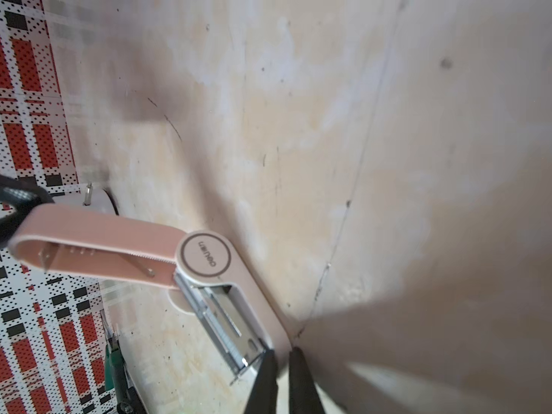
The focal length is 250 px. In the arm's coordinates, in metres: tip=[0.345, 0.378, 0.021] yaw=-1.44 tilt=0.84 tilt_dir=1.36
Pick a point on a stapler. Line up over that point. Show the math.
Stapler: pixel (67, 240)
Where the gripper would land: (293, 354)
Offset right in the image ≈ -0.064 m
Offset up in the image ≈ 0.043 m
Image right, in the arm's axes = (cos(yaw), sin(yaw)) = (cos(-1.44), sin(-1.44)) = (0.130, -0.991)
Image up, in the arm's axes = (-sin(yaw), cos(yaw)) = (0.991, 0.130)
Move = offset right · image right + offset up · image up = -0.064 · (0.130, -0.991) + 0.043 · (0.991, 0.130) = (0.034, 0.069) m
New position = tip + move = (0.345, 0.378) + (0.034, 0.069) = (0.379, 0.447) m
Length of the move = √(0.034² + 0.069²) = 0.077 m
Lined up already (within 0.02 m)? 0.077 ≥ 0.02, so no
